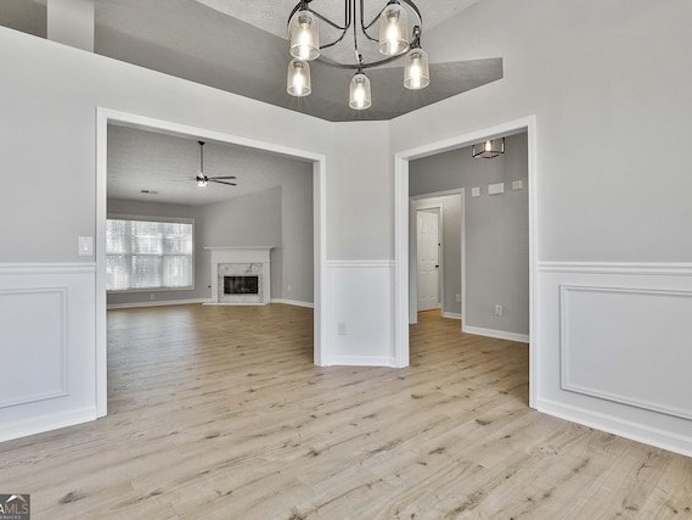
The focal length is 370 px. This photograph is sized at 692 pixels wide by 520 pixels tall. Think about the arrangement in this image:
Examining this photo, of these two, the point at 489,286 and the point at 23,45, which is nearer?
the point at 23,45

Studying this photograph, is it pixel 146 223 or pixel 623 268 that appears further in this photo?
pixel 146 223

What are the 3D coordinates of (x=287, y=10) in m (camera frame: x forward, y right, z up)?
(3.20, -0.51, 2.17)

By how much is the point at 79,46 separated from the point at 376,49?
271 cm

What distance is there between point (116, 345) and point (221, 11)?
4.05 m

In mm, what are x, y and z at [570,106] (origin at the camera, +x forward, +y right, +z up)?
(2490, 1511, 1029)

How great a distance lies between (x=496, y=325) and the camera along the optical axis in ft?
16.5

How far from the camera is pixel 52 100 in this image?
234 cm

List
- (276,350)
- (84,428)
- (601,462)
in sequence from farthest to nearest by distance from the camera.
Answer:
(276,350)
(84,428)
(601,462)

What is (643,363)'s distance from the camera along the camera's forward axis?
2.19m

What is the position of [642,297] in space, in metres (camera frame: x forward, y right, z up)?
(2.20, 1.75, -0.22)

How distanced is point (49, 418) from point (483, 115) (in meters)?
3.73

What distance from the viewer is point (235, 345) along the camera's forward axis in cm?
464

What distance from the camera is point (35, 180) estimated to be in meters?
2.28

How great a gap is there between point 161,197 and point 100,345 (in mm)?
7322

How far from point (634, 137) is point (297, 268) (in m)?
7.17

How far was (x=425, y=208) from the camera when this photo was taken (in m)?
7.35

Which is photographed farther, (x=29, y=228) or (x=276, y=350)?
(x=276, y=350)

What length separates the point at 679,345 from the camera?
2.07 m

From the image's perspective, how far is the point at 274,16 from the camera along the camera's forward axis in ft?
10.7

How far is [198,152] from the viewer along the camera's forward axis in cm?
580

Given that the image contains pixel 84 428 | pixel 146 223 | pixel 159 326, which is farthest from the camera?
pixel 146 223

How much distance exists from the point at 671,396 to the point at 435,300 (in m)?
5.64
